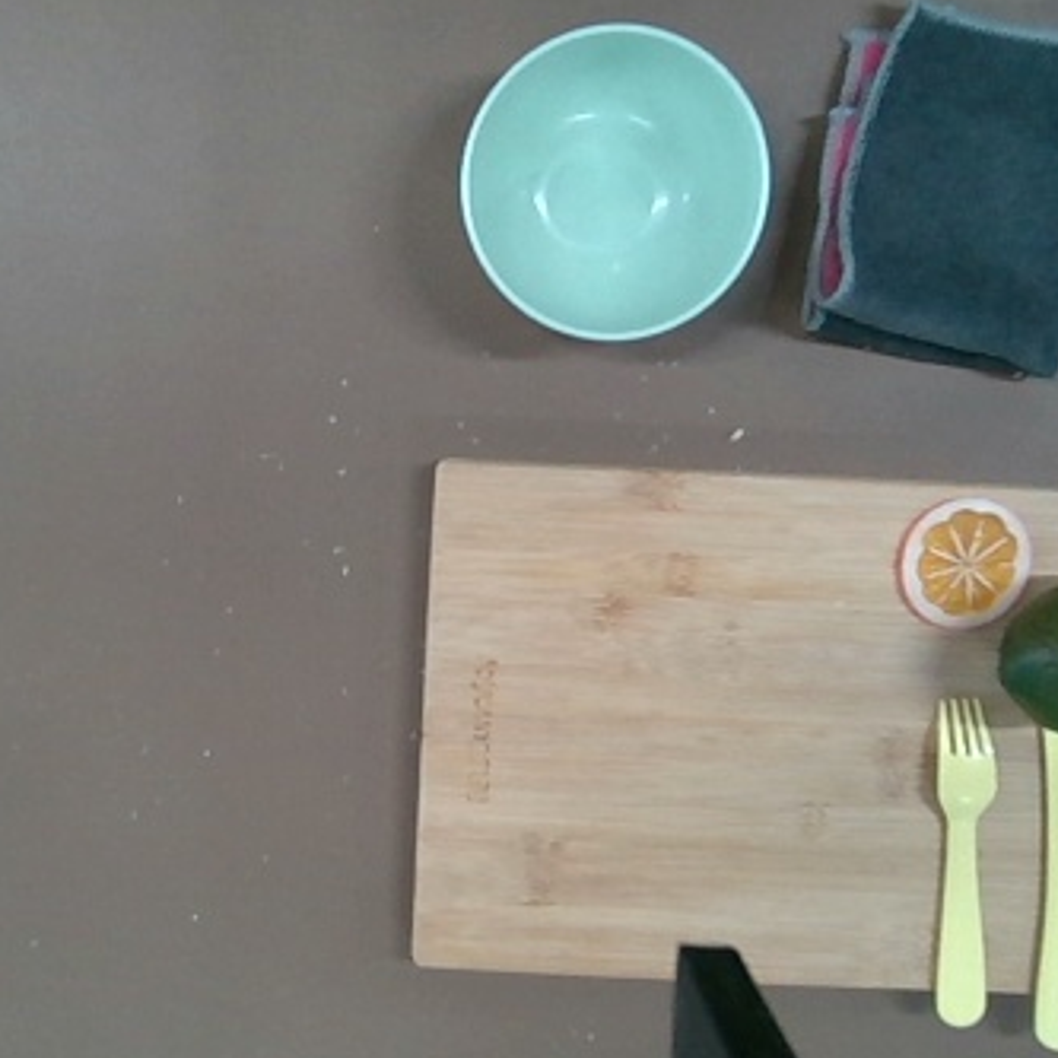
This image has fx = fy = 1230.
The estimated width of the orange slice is 5.7 centimeters.
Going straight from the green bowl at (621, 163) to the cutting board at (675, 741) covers 25.3 centimeters.
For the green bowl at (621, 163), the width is 11.8 centimeters.
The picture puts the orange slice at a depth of 53.1 centimeters.
